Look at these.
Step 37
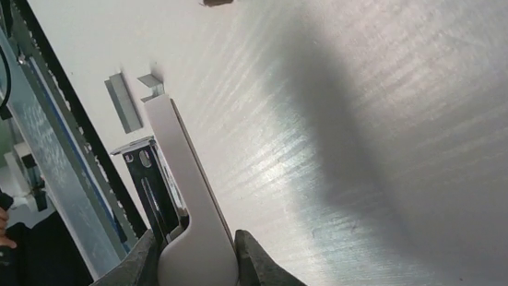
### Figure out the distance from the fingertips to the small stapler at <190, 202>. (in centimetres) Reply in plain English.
Distance is 3 cm.

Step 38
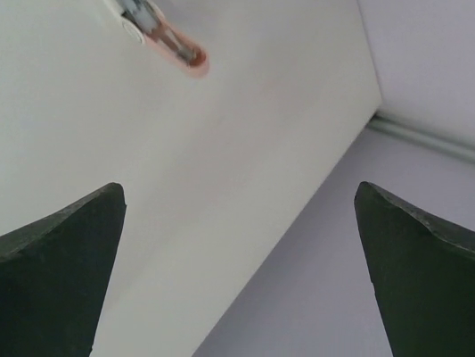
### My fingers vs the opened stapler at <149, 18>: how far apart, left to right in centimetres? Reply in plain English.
It comes to 7 cm left.

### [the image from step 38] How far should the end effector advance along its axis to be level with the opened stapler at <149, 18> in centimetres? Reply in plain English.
19 cm from the fingertips.

